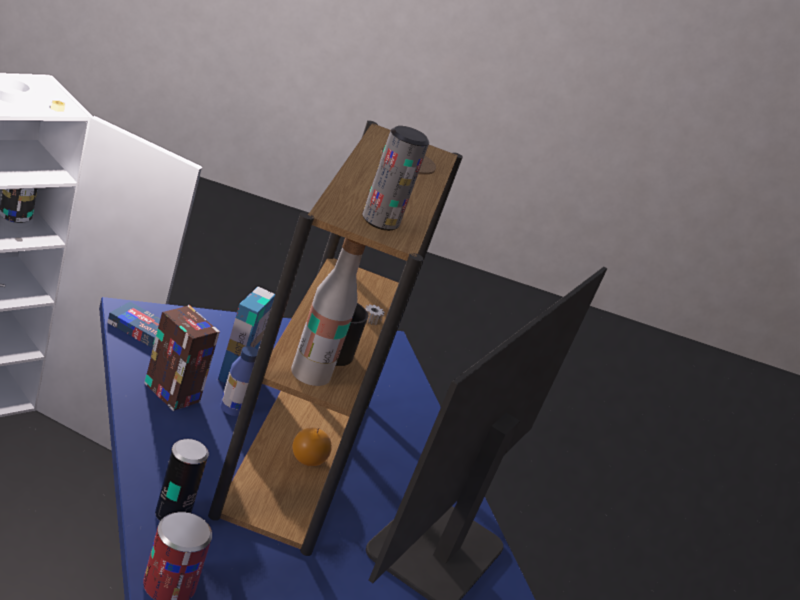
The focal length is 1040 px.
> Depth to the surface at x=610, y=471, please. Round it. Reply in plain English.
Close to 12 ft.
> Which is closer to the camera if you compare the surface at x=176, y=342 and the can located at x=177, y=557? Reply in plain English.
The can located at x=177, y=557 is nearer the lens.
> Please tell me whether the surface at x=689, y=133 or the bottle located at x=329, y=319 is farther from the camera. Reply in plain English.
I'd go with the surface at x=689, y=133.
